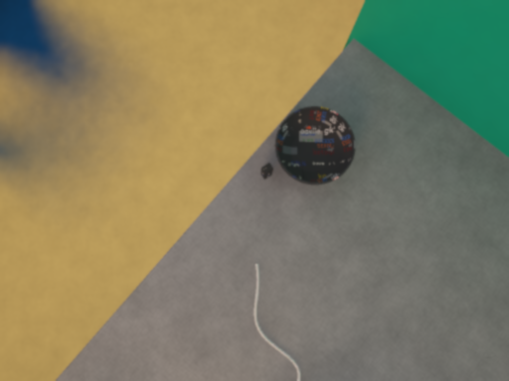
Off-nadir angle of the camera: 8°
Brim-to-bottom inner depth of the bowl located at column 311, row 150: 5 cm
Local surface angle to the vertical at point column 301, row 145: 90°
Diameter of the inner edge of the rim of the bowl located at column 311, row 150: 13 cm
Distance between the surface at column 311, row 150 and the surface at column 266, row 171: 12 cm
